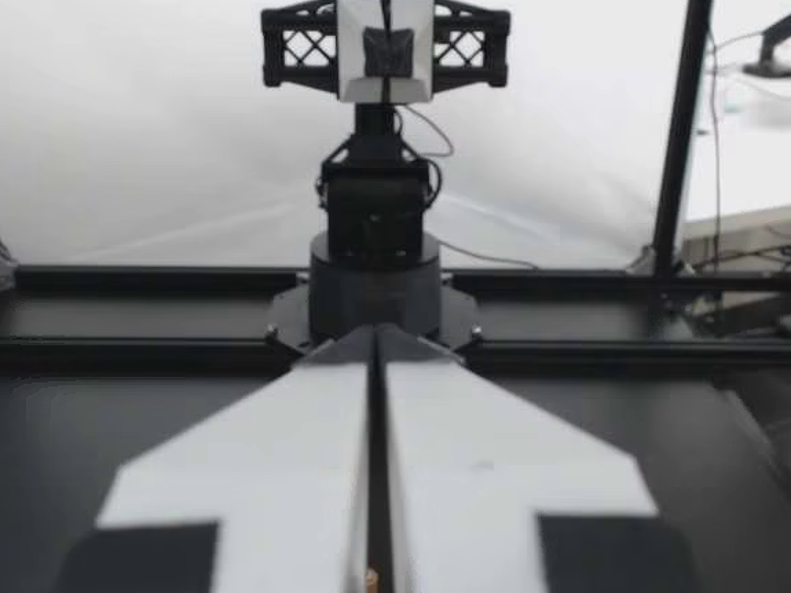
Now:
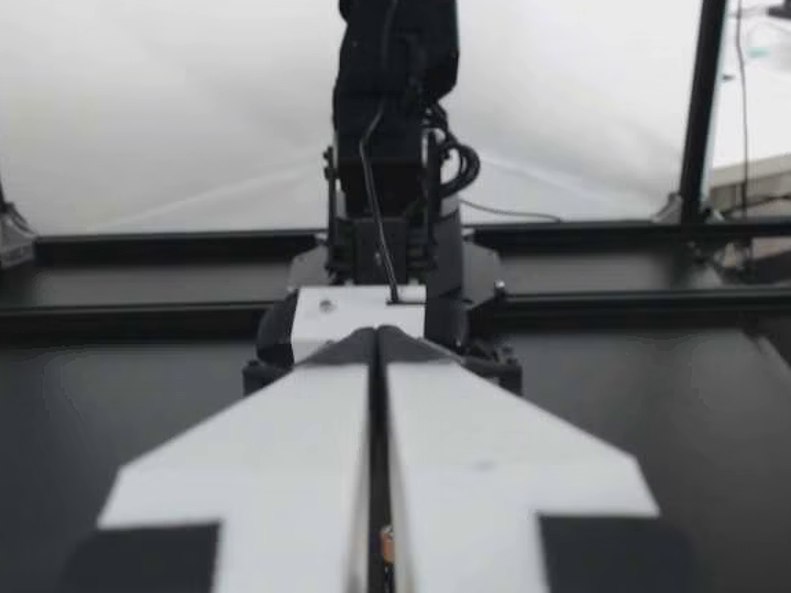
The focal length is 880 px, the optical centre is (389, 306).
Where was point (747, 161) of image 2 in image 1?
[719, 216]
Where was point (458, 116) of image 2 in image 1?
[440, 162]
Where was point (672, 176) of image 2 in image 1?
[646, 229]
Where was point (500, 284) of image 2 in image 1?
[476, 329]
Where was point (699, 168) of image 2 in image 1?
[673, 220]
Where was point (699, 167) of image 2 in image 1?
[673, 218]
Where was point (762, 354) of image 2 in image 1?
[729, 406]
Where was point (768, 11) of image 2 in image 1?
[743, 69]
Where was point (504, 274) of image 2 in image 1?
[481, 319]
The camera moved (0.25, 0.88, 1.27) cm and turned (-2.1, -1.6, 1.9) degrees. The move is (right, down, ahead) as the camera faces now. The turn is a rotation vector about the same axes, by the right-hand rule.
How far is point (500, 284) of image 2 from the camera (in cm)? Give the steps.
Same point in image 1: (476, 329)
Lens distortion: small
With the camera's turn undone = (476, 329) rotated by (2.1, 1.6, -1.9) degrees = (501, 293)
Disparity in y = 293 − 284 = 9 px, too small to triangulate
Depth ≈ 78.8 cm
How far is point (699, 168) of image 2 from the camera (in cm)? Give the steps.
Same point in image 1: (673, 220)
Lens distortion: small
With the camera's turn undone = (673, 220) rotated by (2.1, 1.6, -1.9) degrees = (698, 176)
Disparity in y = 176 − 168 = 8 px, too small to triangulate
Depth ≈ 90.1 cm
